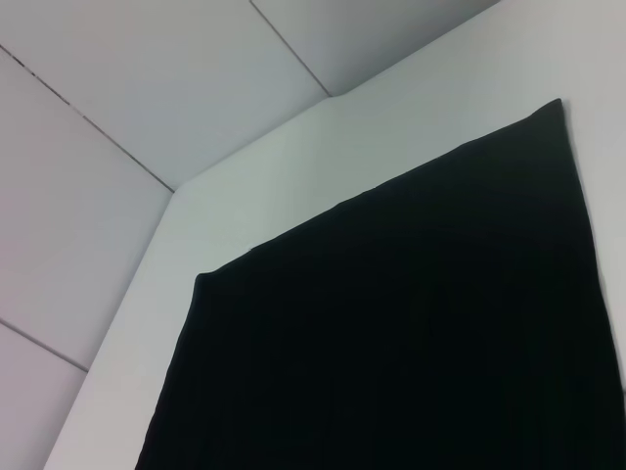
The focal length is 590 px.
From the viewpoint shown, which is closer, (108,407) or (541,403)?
(541,403)

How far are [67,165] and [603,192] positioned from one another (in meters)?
0.826

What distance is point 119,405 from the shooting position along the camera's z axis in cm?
77.4

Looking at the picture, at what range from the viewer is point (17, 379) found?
0.834m

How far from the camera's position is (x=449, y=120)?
2.213ft

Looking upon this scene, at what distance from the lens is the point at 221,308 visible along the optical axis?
746 millimetres

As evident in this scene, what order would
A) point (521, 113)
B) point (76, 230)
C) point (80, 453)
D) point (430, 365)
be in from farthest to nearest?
point (76, 230) > point (80, 453) > point (521, 113) > point (430, 365)

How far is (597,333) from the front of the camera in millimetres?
397

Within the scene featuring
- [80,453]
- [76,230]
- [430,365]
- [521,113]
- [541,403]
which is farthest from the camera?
[76,230]

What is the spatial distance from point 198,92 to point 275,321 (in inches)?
18.96

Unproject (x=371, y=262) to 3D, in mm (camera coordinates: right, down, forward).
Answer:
(53, 27, 601)

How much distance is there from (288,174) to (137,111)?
32.3 cm

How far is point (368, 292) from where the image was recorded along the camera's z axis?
1.891 feet

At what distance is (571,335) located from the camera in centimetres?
40.9

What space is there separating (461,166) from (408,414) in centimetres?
26.3

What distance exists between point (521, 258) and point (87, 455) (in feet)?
1.926

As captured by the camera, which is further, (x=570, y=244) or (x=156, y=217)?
(x=156, y=217)

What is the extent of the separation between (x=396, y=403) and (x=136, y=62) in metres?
0.710

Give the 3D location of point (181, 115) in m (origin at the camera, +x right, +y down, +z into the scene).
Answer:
(-0.232, -0.205, 1.007)

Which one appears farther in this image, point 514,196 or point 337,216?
point 337,216

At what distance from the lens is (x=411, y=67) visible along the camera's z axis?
32.30 inches

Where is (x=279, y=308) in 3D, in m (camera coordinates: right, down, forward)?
(-0.044, 0.081, 0.663)

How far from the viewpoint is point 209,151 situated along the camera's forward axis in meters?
1.061
